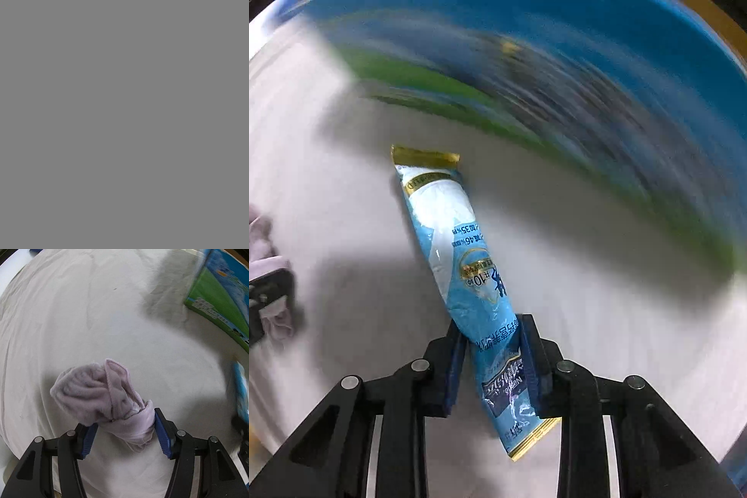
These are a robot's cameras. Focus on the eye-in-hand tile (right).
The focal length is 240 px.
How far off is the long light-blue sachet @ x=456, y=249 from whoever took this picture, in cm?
11

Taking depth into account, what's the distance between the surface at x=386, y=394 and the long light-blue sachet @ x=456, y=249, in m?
0.07

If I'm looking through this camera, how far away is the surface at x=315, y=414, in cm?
4

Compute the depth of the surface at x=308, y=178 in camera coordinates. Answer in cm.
14

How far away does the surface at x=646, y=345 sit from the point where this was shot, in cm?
14

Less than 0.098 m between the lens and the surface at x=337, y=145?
Nope

